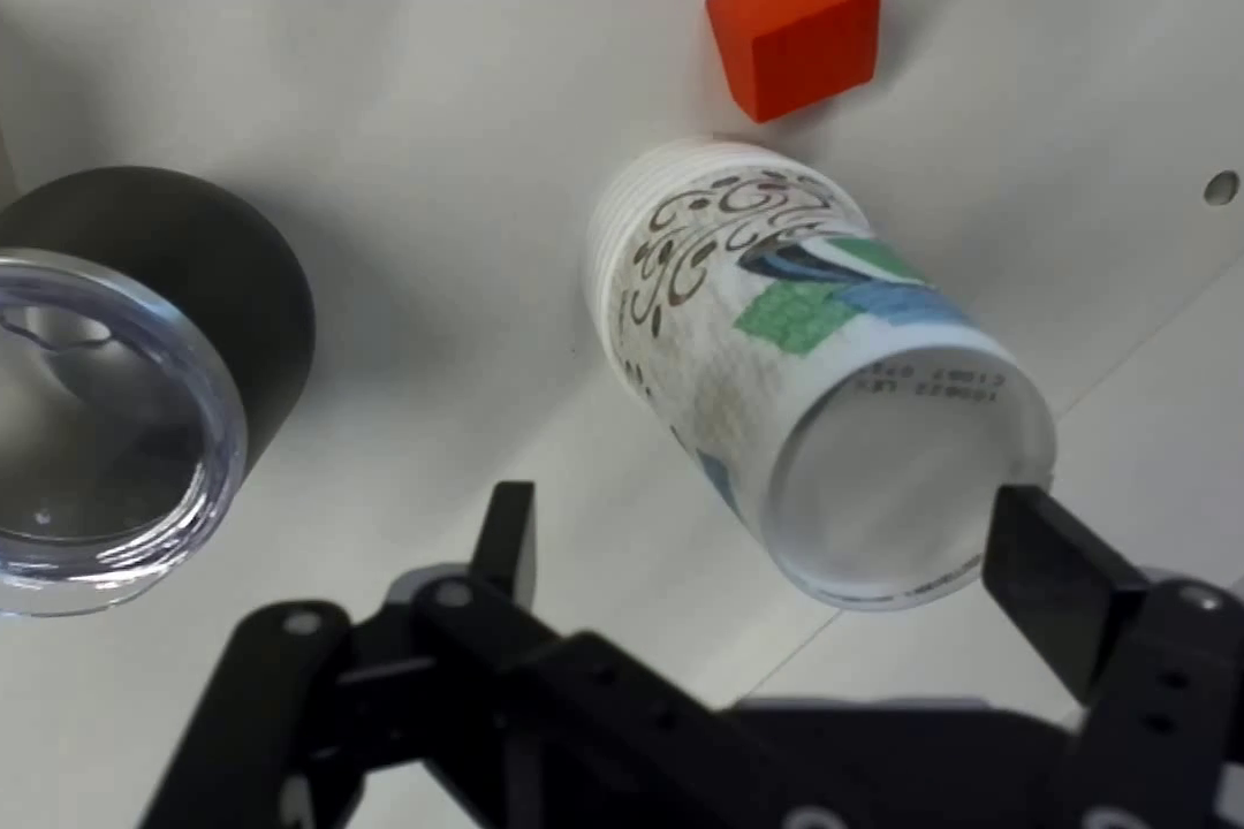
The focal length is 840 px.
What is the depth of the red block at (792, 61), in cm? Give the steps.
Actual size ≈ 4.6 cm
Edges: (722, 61), (875, 61)
Apparent size = 875 - 722 = 153 px
Distance from the camera = focal length * actual size / apparent size = 840 * 4.6 / 153 = 25.3 cm
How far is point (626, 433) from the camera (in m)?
0.332
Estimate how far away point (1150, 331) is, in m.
0.349
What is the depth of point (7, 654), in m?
0.334
